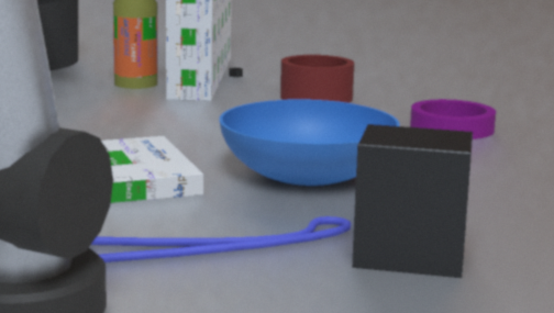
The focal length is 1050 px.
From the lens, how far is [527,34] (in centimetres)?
188.0

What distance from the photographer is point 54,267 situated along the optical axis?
2.243ft

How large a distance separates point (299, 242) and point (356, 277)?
0.257 feet

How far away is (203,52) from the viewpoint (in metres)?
1.302

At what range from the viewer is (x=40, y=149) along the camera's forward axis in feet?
2.122

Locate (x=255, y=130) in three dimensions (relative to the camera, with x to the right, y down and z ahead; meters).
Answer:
(-0.022, -0.027, 1.077)

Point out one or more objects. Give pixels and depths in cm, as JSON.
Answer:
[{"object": "bowl", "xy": [300, 129], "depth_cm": 109.7}, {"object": "box", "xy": [411, 200], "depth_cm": 77.8}]

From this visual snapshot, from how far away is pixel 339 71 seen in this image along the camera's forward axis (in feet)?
4.272

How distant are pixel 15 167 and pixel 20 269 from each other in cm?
7.1

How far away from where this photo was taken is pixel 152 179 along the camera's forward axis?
941mm

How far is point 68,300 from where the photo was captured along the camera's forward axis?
26.35 inches

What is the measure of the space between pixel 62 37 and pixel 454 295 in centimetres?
88.0

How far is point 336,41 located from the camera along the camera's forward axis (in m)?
1.763

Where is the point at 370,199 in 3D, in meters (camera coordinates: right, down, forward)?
(0.070, 0.032, 0.784)
